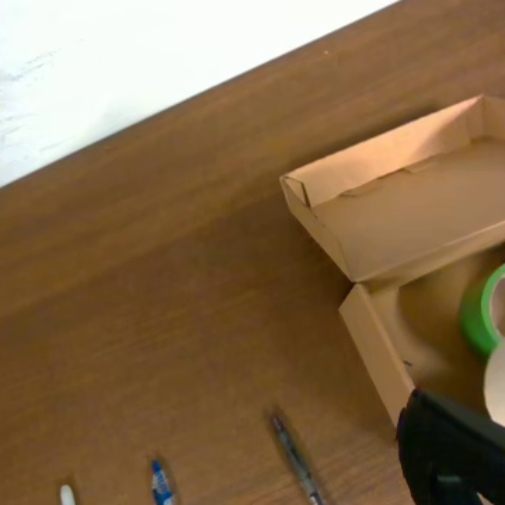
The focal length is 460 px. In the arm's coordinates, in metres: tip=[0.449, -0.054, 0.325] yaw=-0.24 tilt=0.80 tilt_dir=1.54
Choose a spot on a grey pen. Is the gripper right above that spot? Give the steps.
Grey pen: pixel (299, 465)
Going straight down, the gripper lands at: (263, 409)
Error right in the image ≈ 0.028 m
Error up in the image ≈ -0.045 m
Image right, in the arm's axes = (cos(yaw), sin(yaw)) = (cos(-0.24), sin(-0.24)) = (0.971, -0.238)
Image up, in the arm's axes = (-sin(yaw), cos(yaw)) = (0.238, 0.971)
Move = error right * image right + error up * image up = 0.028 * (0.971, -0.238) + (-0.045) * (0.238, 0.971) = (0.016, -0.050) m
Target = tip + move = (0.449, -0.054) + (0.016, -0.050) = (0.465, -0.104) m
Length of the move = sqrt(0.016^2 + (-0.050)^2) = 0.052 m
Lined up (within 0.02 m)? 0.052 >= 0.02, so no
